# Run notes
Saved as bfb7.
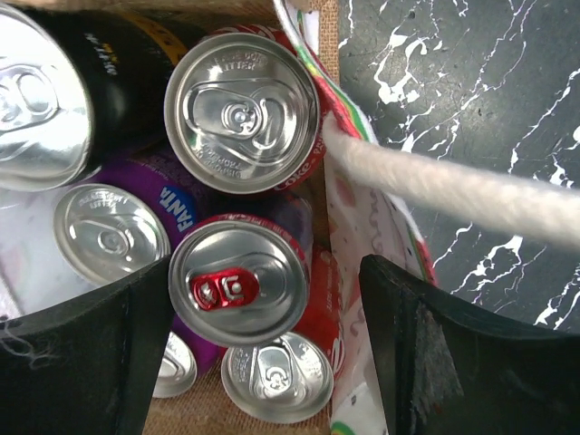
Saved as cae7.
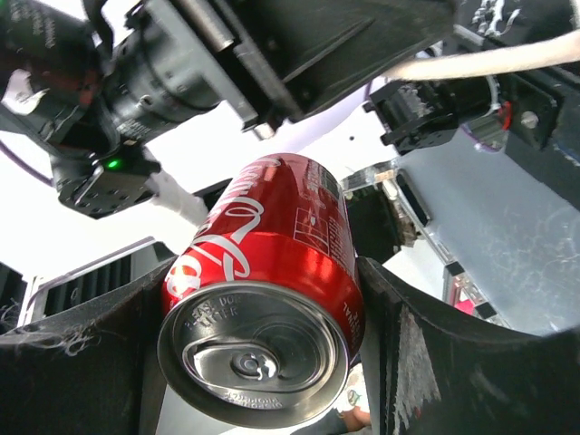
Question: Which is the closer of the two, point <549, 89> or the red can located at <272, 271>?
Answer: The red can located at <272, 271>

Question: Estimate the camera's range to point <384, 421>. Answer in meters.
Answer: Roughly 0.095 m

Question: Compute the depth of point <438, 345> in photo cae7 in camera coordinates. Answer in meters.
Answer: Roughly 0.062 m

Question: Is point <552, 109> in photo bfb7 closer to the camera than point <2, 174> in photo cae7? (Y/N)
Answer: Y

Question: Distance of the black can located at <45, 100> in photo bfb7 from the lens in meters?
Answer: Roughly 0.100 m

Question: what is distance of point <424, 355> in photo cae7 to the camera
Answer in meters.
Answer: Roughly 0.068 m

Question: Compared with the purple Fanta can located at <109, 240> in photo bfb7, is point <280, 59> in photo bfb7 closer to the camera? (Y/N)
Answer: Y

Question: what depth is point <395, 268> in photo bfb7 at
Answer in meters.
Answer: Roughly 0.121 m

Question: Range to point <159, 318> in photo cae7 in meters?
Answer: Roughly 0.104 m

